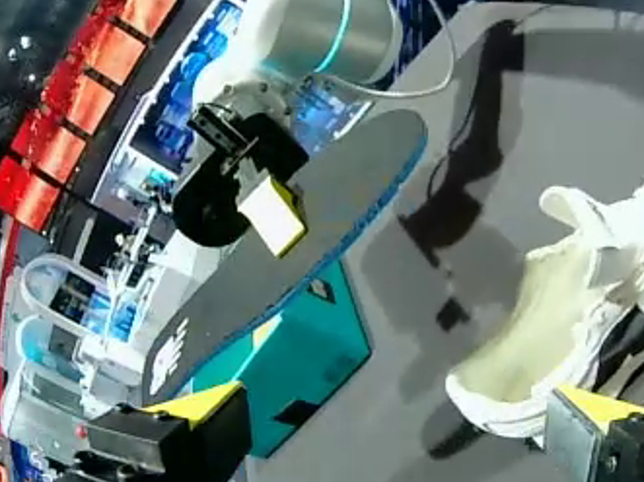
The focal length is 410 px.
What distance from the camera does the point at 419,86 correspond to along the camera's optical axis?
2.750 ft

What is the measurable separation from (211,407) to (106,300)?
559.7 centimetres

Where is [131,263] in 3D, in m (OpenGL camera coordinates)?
(-2.530, -0.278, -5.004)

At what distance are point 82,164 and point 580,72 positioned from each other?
6211 mm

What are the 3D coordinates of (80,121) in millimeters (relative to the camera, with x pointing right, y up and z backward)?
(-3548, 1642, -4996)

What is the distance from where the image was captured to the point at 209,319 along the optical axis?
239 millimetres

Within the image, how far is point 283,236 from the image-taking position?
0.215m

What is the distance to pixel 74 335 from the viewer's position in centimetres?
465.3

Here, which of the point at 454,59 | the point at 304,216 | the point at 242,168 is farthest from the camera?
the point at 454,59

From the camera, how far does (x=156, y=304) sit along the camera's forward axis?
4.712 m

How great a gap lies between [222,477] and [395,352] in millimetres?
437

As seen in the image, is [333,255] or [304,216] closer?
[333,255]

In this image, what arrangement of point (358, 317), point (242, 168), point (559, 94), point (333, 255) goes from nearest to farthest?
point (333, 255) < point (242, 168) < point (559, 94) < point (358, 317)

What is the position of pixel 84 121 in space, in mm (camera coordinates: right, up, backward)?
(-3481, 1638, -5009)

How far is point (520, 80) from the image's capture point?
547 millimetres

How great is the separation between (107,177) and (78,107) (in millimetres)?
1122

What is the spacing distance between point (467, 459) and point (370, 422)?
16.0cm

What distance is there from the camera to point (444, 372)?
417 mm

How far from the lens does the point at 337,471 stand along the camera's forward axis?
48.0 centimetres

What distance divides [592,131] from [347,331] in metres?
0.403

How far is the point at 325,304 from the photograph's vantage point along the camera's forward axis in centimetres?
57.0

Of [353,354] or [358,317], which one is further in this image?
[358,317]

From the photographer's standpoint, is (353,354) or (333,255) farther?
(353,354)
